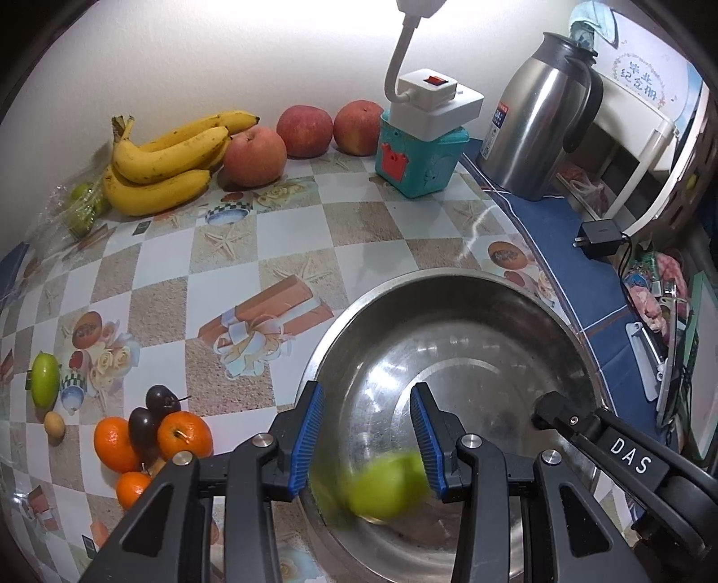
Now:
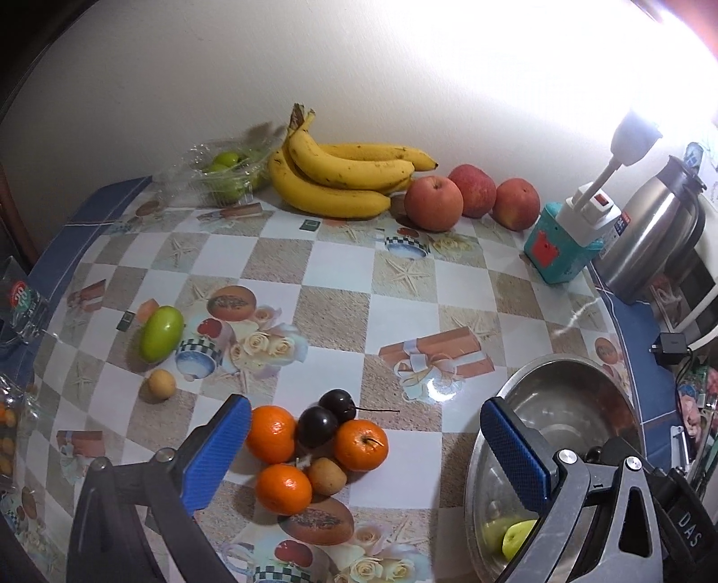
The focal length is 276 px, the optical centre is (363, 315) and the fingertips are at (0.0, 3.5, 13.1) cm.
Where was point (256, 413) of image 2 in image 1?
[97, 429]
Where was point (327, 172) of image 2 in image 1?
[143, 170]
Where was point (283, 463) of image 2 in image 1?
[131, 469]
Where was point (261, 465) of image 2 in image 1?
[118, 476]
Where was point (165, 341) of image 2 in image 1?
[47, 386]
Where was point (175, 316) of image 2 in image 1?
[48, 360]
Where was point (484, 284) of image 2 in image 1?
[316, 221]
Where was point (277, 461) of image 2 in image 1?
[125, 469]
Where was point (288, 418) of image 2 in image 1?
[121, 425]
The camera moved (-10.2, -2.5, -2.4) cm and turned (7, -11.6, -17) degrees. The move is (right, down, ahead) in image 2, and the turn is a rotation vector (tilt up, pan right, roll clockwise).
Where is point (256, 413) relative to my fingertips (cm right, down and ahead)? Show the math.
Match in image 1: (97, 429)
Lens distortion: too large to triangulate
Depth ~ 15.9 cm
Right of the camera ~ -6.8 cm
Down from the camera ~ 6.2 cm
Offset = (right, down, depth) - fingertips = (-6.8, 6.2, 15.9) - (0.0, 3.5, 13.1) = (-6.8, 2.7, 2.8) cm
Between the fingers? no
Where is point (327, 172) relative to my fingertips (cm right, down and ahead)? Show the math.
Match in image 1: (143, 170)
Lens distortion: too large to triangulate
Depth ~ 28.5 cm
Right of the camera ~ -4.1 cm
Down from the camera ~ -16.5 cm
Offset = (right, down, depth) - fingertips = (-4.1, -16.5, 28.5) - (0.0, 3.5, 13.1) = (-4.1, -20.0, 15.4) cm
Between the fingers? no
